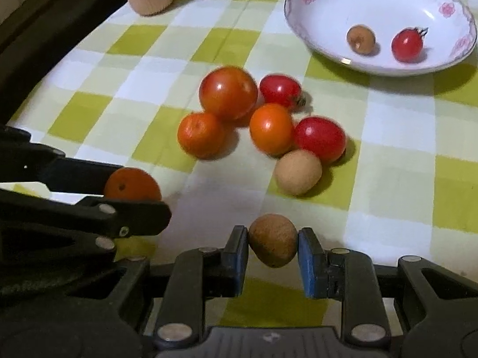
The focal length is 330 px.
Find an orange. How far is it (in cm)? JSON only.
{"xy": [200, 132], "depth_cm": 21.9}
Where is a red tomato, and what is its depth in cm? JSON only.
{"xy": [320, 136], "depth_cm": 20.9}
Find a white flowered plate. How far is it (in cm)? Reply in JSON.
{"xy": [389, 0], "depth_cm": 31.2}
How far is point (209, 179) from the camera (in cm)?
22.7
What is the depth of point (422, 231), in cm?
19.1
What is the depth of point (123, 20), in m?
0.355
